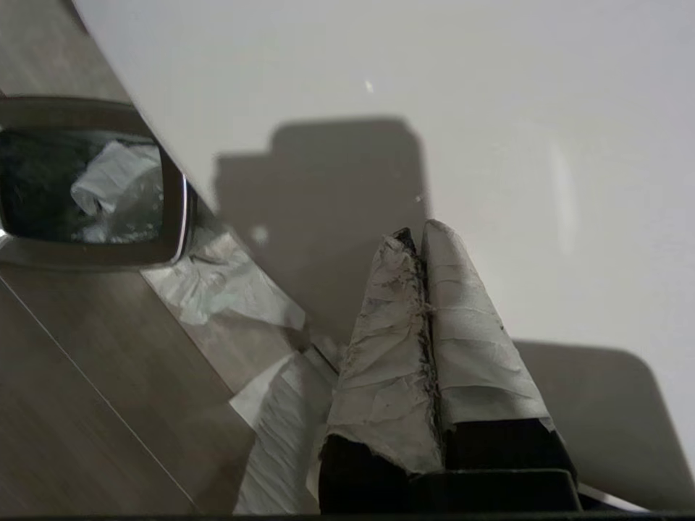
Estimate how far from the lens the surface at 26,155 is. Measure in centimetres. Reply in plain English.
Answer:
The camera is separated from the surface at 26,155 by 57.6cm.
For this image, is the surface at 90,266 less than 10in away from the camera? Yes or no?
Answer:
No
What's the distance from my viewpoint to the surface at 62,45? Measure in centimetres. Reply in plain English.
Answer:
Measured from the camera, the surface at 62,45 is 80.9cm away.
